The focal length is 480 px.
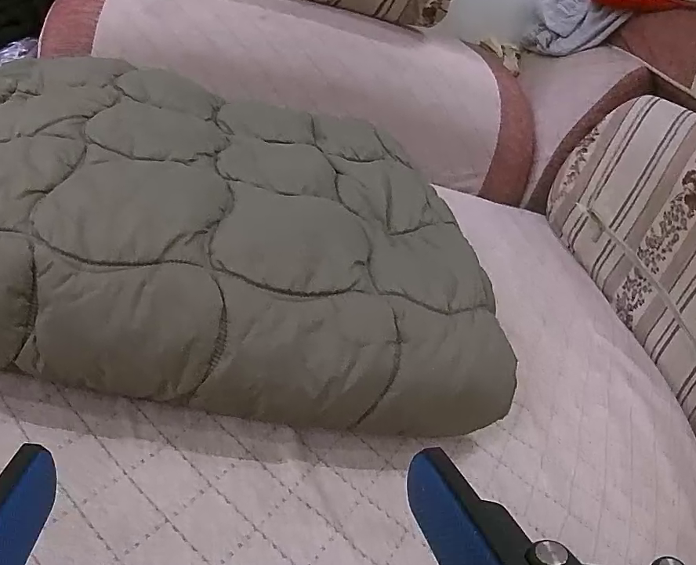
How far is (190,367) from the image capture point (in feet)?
0.747

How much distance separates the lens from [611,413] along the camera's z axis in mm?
431

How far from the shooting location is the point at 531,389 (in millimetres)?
410

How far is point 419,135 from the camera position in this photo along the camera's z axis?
2.335 ft

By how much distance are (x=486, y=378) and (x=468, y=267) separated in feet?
0.264

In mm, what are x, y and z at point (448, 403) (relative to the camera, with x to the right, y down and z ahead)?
(63, 71, 282)

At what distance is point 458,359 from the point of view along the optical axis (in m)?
0.282

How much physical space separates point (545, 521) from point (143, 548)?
26.6 cm

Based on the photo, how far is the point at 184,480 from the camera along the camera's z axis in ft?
0.751

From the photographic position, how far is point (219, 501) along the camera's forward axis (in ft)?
0.747

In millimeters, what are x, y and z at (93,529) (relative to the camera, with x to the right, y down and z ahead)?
(-117, 120, 185)

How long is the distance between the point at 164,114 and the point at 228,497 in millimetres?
279

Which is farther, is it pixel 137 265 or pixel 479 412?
pixel 479 412

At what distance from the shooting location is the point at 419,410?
10.89 inches

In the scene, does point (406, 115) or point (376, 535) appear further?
point (406, 115)

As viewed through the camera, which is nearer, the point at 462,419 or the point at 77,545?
the point at 77,545

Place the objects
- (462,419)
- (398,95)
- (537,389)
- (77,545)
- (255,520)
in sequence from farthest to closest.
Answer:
(398,95) → (537,389) → (462,419) → (255,520) → (77,545)

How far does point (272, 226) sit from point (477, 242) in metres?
0.399

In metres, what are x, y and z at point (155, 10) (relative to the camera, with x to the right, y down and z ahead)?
(-0.245, -0.392, 0.562)

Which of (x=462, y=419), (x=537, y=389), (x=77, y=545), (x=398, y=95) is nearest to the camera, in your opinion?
(x=77, y=545)

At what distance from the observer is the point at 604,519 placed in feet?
1.021

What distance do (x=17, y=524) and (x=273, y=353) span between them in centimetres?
17.1

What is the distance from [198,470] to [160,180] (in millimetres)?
171
